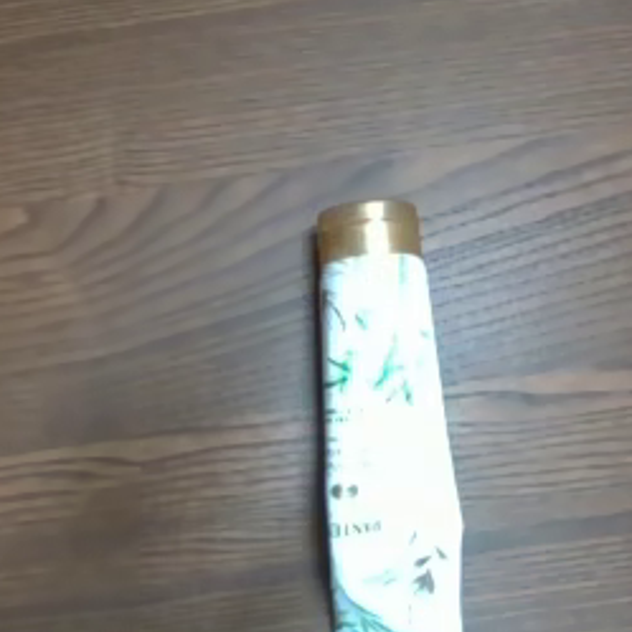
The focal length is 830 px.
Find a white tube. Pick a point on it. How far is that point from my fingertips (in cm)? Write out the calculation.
Where the fingertips would meet: pixel (297, 630), depth ≈ 9.5 cm
White tube: pixel (389, 465), depth ≈ 35.6 cm
Ahead = object depth − fingertip depth = 35.6 − 9.5 = 26.1 cm
Right of the fingertips ≈ 3.7 cm
Down from the fingertips ≈ 2.1 cm
Total distance = √(ahead² + right² + down²) = √(26.1² + 3.7² + 2.1²) = 26.4 cm
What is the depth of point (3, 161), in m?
0.41
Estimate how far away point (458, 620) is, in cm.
35.1
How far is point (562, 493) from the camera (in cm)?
39.9
